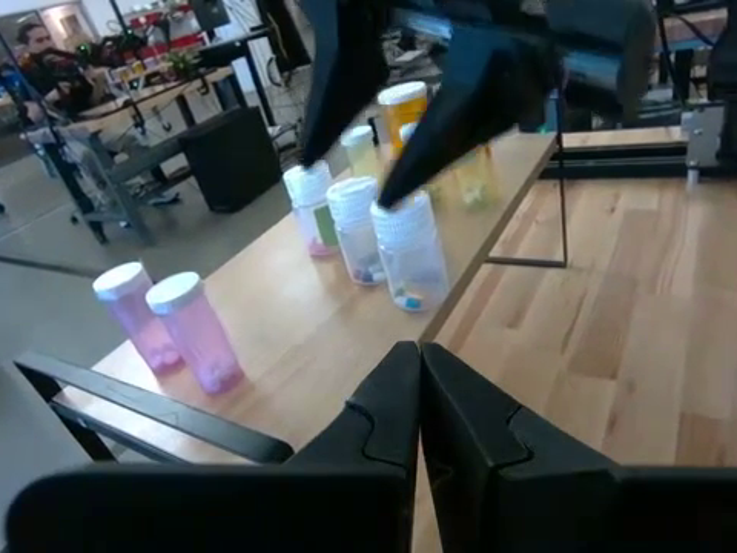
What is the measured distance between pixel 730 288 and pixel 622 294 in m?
0.09

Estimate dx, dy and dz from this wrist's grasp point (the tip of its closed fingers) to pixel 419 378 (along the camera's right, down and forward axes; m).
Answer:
(-0.004, -0.002, -0.023)

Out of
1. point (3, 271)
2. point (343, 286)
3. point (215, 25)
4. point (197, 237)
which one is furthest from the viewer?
point (215, 25)

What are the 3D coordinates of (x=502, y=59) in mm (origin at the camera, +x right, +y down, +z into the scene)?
(59, -96, 219)

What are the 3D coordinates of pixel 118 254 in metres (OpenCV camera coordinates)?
(-1.552, -0.138, 3.118)

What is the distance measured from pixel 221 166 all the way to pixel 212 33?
48.44 inches

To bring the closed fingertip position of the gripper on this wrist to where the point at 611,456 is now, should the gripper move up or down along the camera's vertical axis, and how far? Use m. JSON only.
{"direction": "down", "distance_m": 0.102}

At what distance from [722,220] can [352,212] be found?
0.45 m

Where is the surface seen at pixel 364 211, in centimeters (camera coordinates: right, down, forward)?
(-0.2, -3.7, 28.2)

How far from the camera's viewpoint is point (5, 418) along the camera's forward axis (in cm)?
197.4

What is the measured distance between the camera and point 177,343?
0.25 m

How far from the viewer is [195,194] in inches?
146.76

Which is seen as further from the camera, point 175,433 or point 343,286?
point 343,286

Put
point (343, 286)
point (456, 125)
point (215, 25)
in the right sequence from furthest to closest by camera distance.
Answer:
1. point (215, 25)
2. point (343, 286)
3. point (456, 125)

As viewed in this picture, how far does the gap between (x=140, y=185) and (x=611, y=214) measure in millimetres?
3440

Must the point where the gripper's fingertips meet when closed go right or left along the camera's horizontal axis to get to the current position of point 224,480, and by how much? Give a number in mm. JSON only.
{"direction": "left", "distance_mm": 23}

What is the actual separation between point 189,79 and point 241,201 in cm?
88.9

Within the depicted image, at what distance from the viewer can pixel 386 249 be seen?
0.27 metres

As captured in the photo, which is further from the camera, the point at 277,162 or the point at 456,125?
the point at 277,162

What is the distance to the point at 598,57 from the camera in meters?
0.18

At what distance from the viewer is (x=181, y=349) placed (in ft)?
0.81

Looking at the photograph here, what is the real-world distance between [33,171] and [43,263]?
1.76 meters

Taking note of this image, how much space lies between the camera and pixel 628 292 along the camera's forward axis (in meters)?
0.46

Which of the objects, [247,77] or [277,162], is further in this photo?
[247,77]

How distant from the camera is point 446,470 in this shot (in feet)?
0.26

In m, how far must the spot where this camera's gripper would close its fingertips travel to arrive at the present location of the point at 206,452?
0.16

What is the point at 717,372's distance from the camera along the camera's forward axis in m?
0.36
